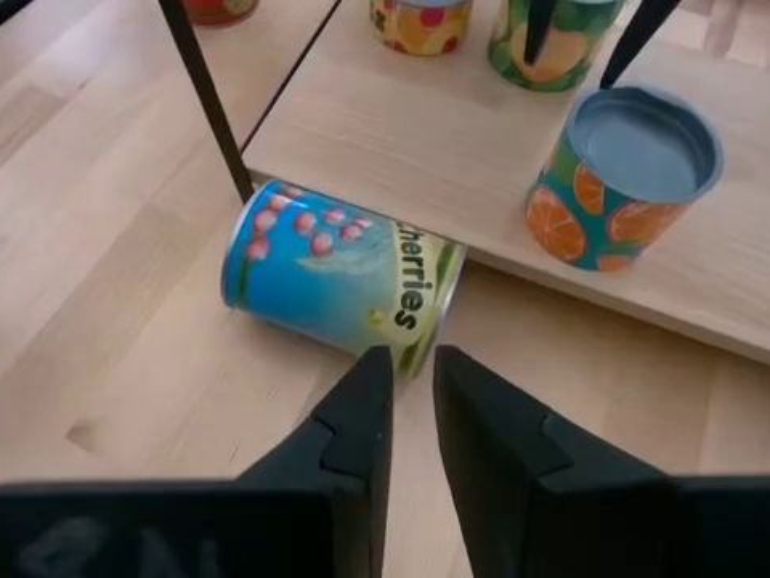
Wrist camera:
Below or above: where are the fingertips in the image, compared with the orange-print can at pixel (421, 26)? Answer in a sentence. In the image, the fingertips are below the orange-print can at pixel (421, 26).
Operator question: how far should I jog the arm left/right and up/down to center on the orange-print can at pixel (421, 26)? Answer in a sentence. To aim the arm at the orange-print can at pixel (421, 26), jog it 1.8 centimeters to the right and 9.1 centimeters up.
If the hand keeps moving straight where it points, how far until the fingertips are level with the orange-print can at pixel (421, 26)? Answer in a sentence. The fingertips would draw level with the orange-print can at pixel (421, 26) after a forward move of 23.2 centimeters.
